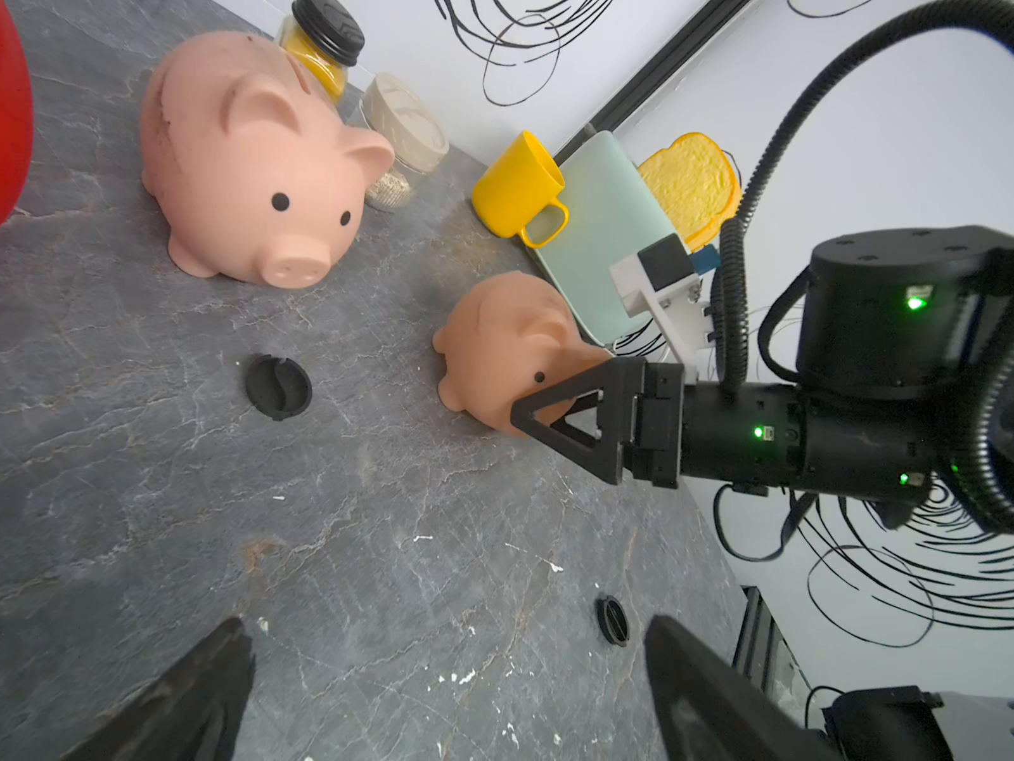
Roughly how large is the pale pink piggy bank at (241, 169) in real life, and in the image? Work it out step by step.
True size ≈ 11.3 cm
Edges: (169, 251), (319, 83)
Size in the image = sqrt((319 - 169)^2 + (251 - 83)^2) = 225 px
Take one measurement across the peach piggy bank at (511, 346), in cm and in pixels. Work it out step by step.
True size ≈ 11.3 cm
Edges: (443, 403), (565, 302)
Size in the image = sqrt((565 - 443)^2 + (403 - 302)^2) = 158 px
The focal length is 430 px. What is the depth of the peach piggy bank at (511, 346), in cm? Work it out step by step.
Distance = focal length * true size / size in the image = 430 * 11.3 / 158 = 30.8 cm
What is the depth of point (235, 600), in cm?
17.9
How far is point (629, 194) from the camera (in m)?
0.51
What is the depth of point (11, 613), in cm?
13.6
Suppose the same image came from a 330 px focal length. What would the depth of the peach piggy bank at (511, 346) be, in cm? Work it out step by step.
Distance = focal length * true size / size in the image = 330 * 11.3 / 158 = 23.6 cm
